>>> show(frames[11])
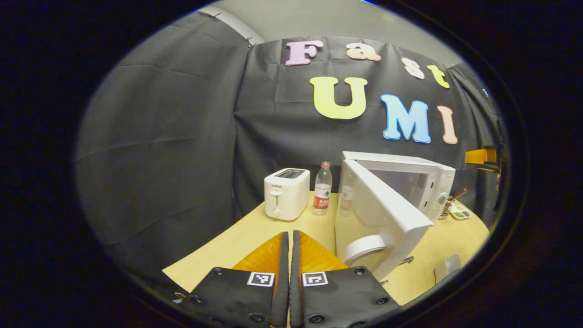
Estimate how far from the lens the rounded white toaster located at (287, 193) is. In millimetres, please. around 502 mm
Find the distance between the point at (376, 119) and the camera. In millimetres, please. around 694 mm
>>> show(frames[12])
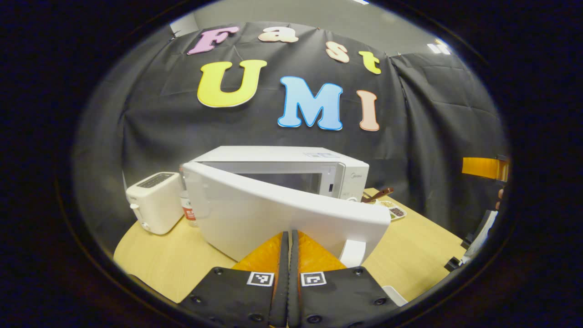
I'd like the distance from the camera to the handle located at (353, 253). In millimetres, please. around 102 mm
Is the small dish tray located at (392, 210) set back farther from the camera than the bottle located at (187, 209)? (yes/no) yes
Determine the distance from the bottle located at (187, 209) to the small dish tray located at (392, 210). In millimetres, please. around 820 mm
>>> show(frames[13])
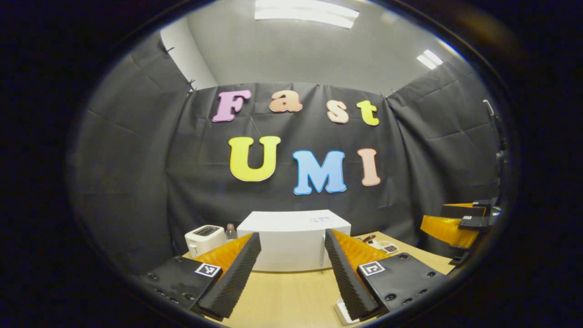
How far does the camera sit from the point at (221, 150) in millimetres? around 912 mm
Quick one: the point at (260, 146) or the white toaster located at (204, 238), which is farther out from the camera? the point at (260, 146)
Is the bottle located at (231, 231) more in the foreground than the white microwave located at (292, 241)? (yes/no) no
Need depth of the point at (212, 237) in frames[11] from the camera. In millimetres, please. around 715 mm
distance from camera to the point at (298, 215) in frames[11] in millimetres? around 544 mm
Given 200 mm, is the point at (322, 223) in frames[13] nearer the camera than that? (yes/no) no
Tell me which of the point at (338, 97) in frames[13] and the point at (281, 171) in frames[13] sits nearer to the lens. the point at (281, 171) in frames[13]
